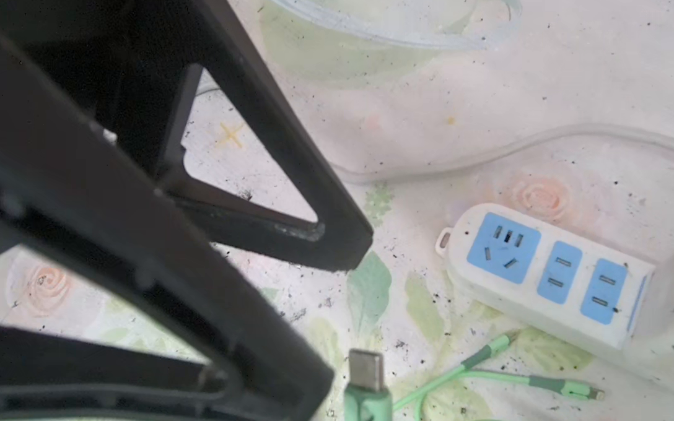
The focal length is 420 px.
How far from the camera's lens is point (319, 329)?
270mm

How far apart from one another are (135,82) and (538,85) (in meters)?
0.294

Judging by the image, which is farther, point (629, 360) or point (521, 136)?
point (521, 136)

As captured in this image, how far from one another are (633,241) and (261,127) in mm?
253

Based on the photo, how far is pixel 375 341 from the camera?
25.8 cm

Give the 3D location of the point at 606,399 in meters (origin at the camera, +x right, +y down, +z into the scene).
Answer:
(0.153, 0.100, 0.214)

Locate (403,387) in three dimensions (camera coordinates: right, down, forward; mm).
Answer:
(41, 101, 242)

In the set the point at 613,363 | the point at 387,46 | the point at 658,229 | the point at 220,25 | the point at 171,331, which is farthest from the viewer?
the point at 387,46

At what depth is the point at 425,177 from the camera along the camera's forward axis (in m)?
0.305

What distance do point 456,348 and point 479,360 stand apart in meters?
0.015

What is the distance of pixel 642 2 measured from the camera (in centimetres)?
33.1

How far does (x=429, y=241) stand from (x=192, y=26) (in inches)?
8.18

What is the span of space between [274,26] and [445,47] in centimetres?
16.1

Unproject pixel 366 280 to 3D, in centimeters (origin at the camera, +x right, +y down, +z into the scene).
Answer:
(2.1, 4.5, 27.8)

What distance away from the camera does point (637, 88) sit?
298 millimetres

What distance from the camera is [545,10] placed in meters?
0.349

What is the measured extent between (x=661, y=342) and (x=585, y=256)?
67 millimetres

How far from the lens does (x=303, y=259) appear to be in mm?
122

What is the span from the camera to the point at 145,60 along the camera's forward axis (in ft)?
0.376

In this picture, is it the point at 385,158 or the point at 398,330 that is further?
the point at 385,158

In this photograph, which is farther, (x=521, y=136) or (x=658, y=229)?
(x=521, y=136)

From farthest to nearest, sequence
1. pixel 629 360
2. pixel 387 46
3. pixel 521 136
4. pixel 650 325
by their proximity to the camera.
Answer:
pixel 387 46 → pixel 521 136 → pixel 629 360 → pixel 650 325

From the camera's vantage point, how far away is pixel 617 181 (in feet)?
0.885
